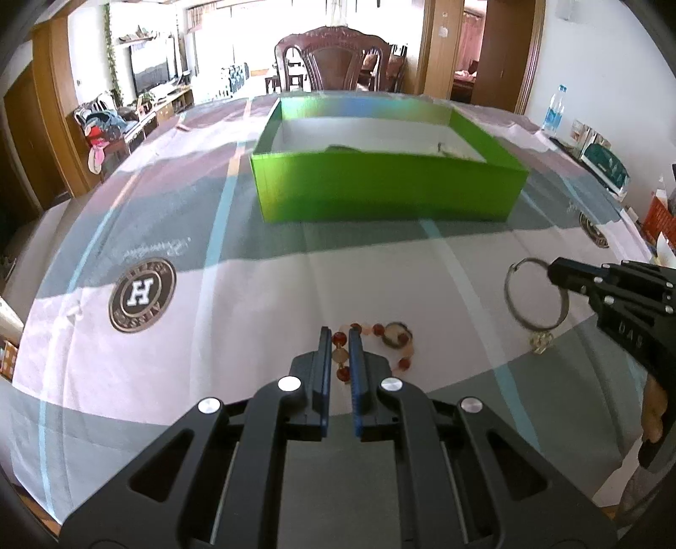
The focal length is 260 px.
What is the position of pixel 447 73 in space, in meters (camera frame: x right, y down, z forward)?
(0.939, -1.669, 1.624)

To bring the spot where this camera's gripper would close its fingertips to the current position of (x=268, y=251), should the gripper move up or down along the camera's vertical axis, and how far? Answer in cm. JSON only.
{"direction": "up", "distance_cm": 4.9}

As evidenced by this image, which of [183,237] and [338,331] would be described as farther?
[183,237]

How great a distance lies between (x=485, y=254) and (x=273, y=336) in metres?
0.206

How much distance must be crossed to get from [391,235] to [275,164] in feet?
0.395

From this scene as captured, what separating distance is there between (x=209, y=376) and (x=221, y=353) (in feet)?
0.060

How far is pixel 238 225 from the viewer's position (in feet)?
0.788

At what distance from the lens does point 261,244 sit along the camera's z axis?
0.738 feet

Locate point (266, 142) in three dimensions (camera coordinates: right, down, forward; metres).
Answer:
(-0.075, -0.131, 0.242)

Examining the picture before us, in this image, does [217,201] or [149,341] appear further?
[217,201]

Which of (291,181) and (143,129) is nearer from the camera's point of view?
(291,181)

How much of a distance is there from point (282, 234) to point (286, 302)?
74 mm

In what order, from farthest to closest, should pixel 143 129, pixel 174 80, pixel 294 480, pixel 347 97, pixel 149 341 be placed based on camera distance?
pixel 174 80 > pixel 143 129 > pixel 347 97 > pixel 149 341 > pixel 294 480

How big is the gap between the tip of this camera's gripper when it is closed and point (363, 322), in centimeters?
5.2

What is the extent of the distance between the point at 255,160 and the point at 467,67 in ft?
20.752

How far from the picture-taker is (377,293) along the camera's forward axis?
7.67 inches

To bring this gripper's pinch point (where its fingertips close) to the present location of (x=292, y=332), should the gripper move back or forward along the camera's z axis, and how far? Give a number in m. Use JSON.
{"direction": "forward", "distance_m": 0.041}

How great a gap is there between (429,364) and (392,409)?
0.101 metres

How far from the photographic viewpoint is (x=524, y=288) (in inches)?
7.87

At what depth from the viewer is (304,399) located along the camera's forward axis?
0.242 feet

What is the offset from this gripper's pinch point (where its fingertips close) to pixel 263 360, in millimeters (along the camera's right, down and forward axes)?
(-49, 26, 27)

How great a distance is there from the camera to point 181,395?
135 millimetres

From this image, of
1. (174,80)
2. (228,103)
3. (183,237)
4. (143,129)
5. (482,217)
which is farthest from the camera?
(174,80)

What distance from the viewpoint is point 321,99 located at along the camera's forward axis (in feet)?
1.046

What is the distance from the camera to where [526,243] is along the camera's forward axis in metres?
0.240

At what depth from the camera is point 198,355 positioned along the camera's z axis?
0.155 meters

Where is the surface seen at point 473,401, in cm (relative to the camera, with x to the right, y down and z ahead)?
(4.1, 4.1, 6.4)
